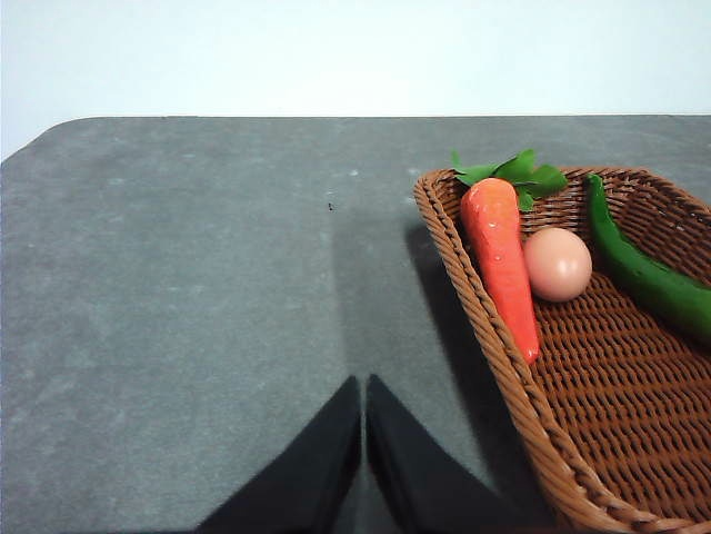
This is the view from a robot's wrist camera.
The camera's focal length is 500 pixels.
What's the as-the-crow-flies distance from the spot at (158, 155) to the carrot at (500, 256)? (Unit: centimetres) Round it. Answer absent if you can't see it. 43 centimeters
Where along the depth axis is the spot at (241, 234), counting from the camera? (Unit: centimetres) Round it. 43 centimeters
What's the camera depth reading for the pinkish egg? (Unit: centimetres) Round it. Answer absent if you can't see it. 31 centimeters
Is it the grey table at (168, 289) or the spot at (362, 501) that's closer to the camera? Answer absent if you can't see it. the spot at (362, 501)
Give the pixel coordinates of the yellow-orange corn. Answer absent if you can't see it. absent
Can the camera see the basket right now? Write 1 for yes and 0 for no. 1
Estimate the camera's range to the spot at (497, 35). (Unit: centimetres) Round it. 68 centimeters
